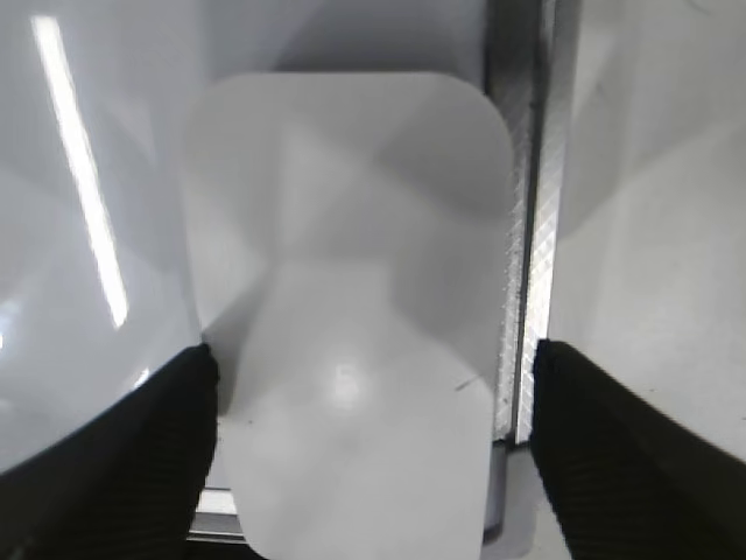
To point directly at the eraser near (350, 315), which way does the arm need to shift in the wrist camera view, upward or downward?
A: down
B: up
Answer:
B: up
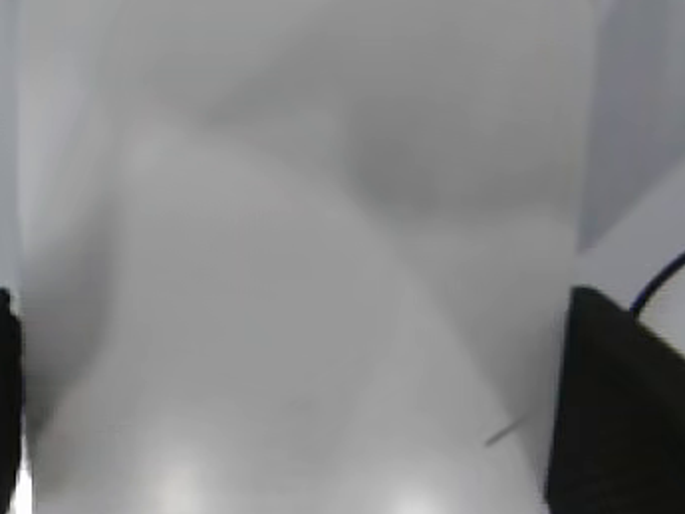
To point directly at the eraser near (300, 266), which way does the arm need to shift in the wrist camera view, upward or downward?
A: down
B: up
Answer:
B: up
